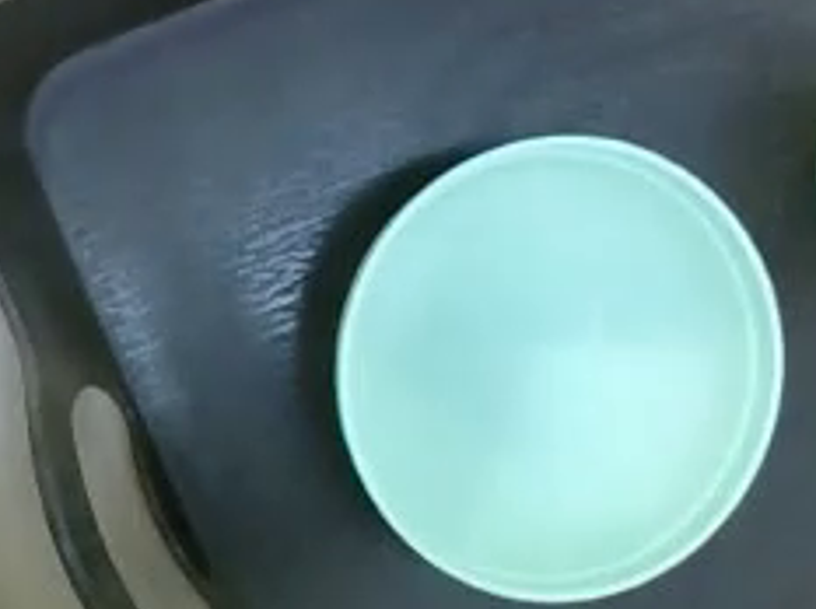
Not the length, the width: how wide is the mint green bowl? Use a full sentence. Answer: Measured across, the mint green bowl comes to 120 mm.
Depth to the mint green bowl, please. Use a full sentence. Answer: The distance between the camera and the mint green bowl comes out to 329 mm.
